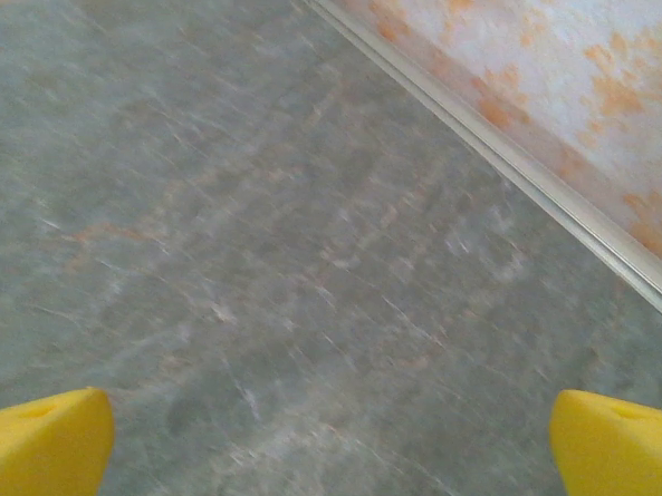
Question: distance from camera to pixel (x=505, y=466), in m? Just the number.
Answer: 0.157

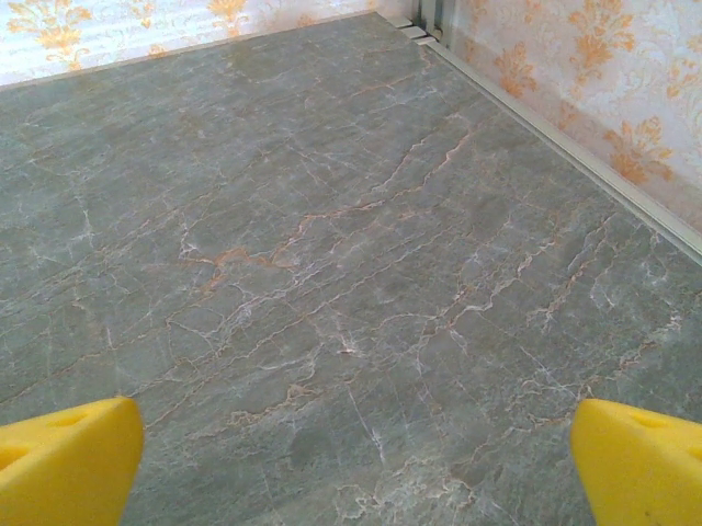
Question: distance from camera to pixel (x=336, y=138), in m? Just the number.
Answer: 0.282

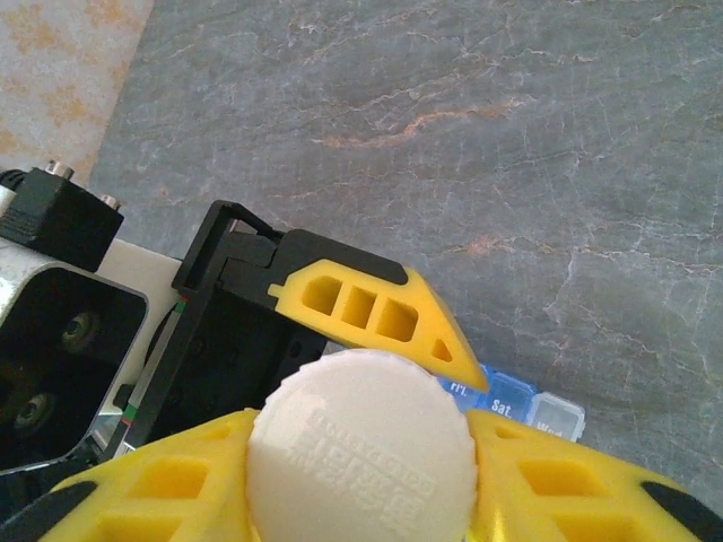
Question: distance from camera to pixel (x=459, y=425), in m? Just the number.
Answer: 0.075

